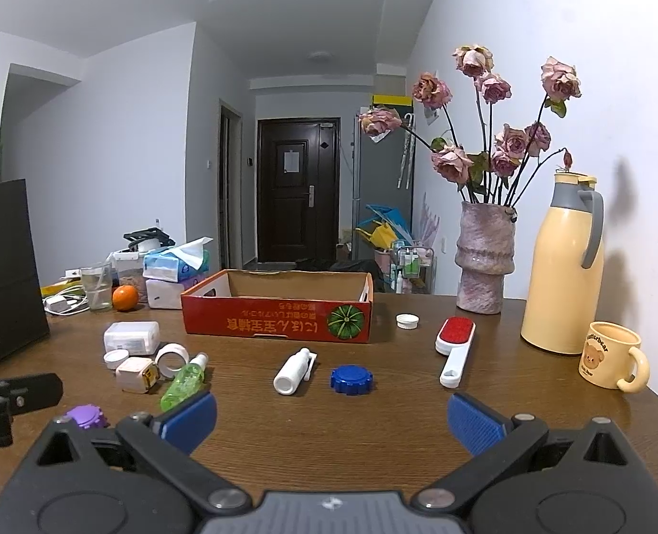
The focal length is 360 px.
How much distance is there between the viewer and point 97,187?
9.273 feet

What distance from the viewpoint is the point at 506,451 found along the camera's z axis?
0.207ft

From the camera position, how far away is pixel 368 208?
3.028m

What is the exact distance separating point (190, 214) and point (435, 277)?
2.160m

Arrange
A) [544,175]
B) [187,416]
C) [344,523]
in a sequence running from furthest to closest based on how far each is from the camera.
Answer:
1. [544,175]
2. [187,416]
3. [344,523]

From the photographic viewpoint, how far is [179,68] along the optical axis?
2.641 m

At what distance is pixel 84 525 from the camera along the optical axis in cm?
3.3

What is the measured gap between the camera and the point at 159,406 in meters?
0.368

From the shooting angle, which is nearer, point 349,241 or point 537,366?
point 537,366

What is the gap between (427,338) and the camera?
1.957ft

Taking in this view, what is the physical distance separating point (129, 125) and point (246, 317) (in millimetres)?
3093

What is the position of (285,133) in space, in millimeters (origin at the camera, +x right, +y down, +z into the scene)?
(-615, -1931, 4842)

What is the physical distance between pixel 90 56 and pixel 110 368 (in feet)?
12.721

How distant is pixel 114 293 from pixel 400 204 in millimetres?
2884

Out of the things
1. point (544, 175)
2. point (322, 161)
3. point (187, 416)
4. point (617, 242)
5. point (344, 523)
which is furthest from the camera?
point (322, 161)

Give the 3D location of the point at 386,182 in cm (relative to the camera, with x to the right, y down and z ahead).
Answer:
(52.6, -79.6, 323.9)

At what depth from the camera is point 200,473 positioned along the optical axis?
0.059 metres

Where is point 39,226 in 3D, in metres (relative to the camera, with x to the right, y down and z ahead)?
(-3.128, -0.560, 2.906)

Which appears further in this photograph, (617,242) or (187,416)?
(617,242)

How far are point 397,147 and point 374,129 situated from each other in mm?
2756

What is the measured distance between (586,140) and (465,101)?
43.70 inches

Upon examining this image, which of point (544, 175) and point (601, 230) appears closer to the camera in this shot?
point (601, 230)

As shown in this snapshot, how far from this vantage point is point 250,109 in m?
4.614
